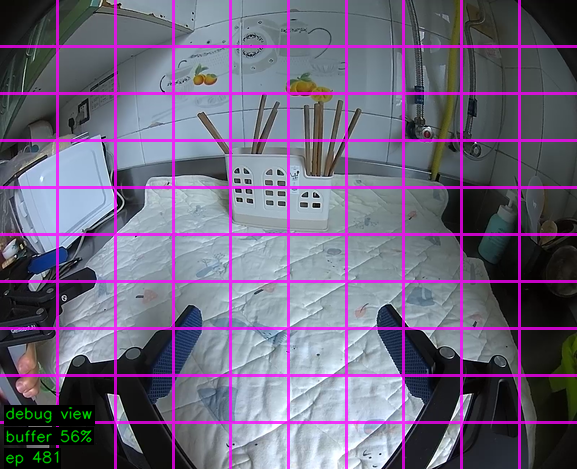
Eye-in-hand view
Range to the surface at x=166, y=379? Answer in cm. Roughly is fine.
6 centimeters

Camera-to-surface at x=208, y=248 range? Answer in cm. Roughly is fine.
37 centimeters

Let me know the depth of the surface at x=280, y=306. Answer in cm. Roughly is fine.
27 centimeters

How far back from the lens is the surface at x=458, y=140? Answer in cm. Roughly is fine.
35 centimeters

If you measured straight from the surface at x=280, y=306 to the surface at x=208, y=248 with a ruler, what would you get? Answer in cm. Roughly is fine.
18 centimeters

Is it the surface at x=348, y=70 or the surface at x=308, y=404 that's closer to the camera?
the surface at x=308, y=404

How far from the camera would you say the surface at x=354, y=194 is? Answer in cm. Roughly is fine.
46 centimeters

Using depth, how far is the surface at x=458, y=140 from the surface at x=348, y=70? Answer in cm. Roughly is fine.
29 centimeters

